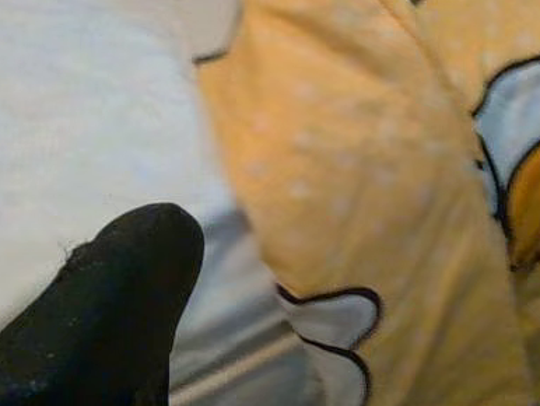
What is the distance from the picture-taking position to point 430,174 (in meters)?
0.33

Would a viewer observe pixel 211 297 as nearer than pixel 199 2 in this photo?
Yes

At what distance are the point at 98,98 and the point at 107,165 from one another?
0.223 feet

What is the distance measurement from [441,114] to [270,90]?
10.0 cm

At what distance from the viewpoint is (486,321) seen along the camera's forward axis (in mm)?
374

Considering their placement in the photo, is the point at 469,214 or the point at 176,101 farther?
the point at 176,101

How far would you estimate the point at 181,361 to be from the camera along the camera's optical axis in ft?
1.20

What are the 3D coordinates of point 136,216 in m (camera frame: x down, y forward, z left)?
(0.002, 0.095, 0.021)

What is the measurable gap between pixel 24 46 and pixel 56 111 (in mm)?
94

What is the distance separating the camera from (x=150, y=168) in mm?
369

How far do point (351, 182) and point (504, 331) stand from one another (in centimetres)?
16.3

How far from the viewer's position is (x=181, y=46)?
0.44 meters

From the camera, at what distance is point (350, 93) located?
0.33 meters

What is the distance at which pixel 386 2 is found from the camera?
0.32 metres

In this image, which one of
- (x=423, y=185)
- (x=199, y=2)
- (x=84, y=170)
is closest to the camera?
(x=423, y=185)

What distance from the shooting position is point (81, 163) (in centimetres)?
38.4

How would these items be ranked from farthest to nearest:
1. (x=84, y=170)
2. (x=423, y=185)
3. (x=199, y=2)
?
(x=199, y=2)
(x=84, y=170)
(x=423, y=185)

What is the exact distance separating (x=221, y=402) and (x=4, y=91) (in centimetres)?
27.6

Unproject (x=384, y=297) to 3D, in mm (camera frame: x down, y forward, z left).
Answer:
(58, 348, -70)

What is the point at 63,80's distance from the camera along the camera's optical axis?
17.36 inches

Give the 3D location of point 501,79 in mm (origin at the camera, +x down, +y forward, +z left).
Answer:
(-80, 359, -150)

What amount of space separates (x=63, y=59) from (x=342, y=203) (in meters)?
0.26

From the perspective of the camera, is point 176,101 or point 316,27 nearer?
point 316,27
